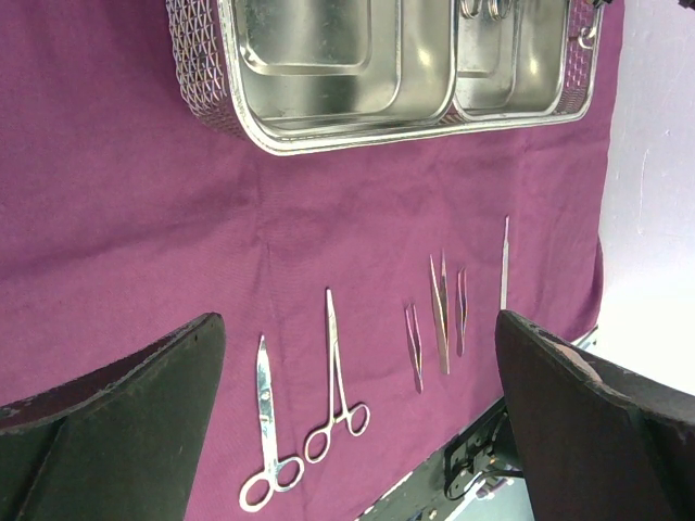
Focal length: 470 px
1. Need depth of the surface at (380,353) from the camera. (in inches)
15.4 inches
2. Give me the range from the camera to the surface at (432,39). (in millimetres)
296 millimetres
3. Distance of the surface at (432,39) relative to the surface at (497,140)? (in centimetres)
16.5 centimetres
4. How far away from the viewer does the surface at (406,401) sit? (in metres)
0.433 metres
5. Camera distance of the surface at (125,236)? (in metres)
0.236 metres
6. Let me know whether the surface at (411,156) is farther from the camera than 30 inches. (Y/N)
N
